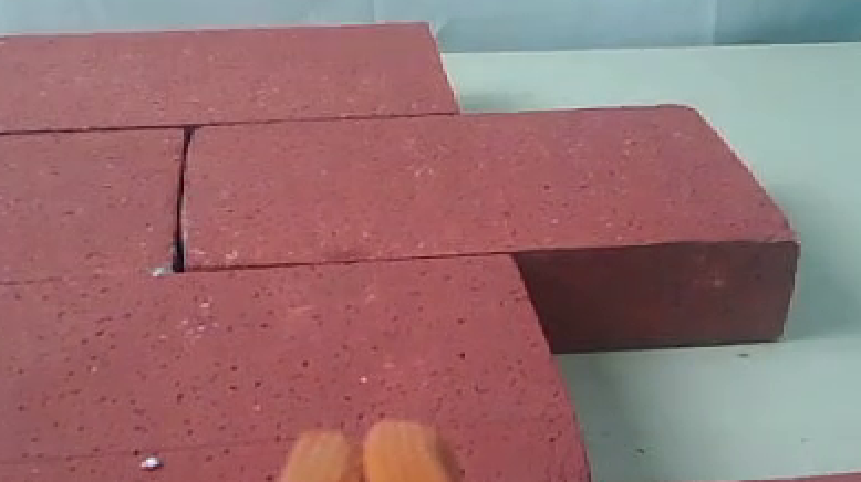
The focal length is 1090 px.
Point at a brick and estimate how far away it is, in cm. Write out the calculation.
Position in the image: (649, 239)
Edges: (187, 249), (784, 220)
Span in pixels = √((784 - 187)² + (249 - 220)²) = 598 px
Physical span ≈ 22.8 cm
Depth = focal length · physical span / span in pixels = 1090 · 22.8 / 598 = 41.6 cm
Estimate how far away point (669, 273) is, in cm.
41.3
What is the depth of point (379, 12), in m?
0.719
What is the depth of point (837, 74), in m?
0.658
